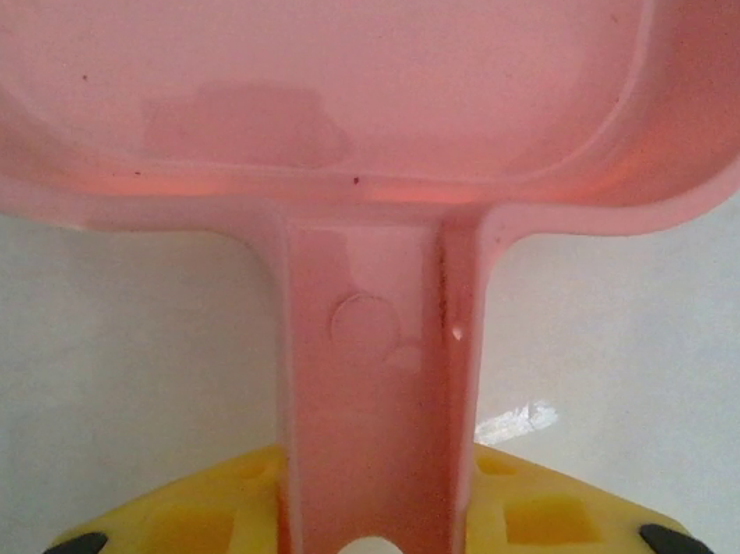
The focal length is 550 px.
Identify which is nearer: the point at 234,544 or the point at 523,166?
the point at 234,544

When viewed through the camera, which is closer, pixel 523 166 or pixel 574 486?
pixel 574 486

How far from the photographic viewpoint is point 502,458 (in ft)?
0.275

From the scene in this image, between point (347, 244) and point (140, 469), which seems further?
point (140, 469)

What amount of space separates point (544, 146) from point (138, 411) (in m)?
0.088

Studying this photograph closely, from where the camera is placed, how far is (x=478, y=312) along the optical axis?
69 mm

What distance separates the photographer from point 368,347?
71 mm

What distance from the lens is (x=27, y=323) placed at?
0.085 meters

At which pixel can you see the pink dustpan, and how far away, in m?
[335,74], 0.097 m

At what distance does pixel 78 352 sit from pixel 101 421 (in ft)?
0.039

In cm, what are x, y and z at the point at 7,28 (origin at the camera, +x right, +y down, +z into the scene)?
(-5.7, -3.9, 8.4)

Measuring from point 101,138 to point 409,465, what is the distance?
7.0 cm

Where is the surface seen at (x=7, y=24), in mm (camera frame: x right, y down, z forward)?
(-57, -40, 84)

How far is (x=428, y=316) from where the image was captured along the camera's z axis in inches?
2.81

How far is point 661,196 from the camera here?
78 millimetres

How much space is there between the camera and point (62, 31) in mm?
85

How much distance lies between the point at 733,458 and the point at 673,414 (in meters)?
0.024

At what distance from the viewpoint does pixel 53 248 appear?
86 millimetres
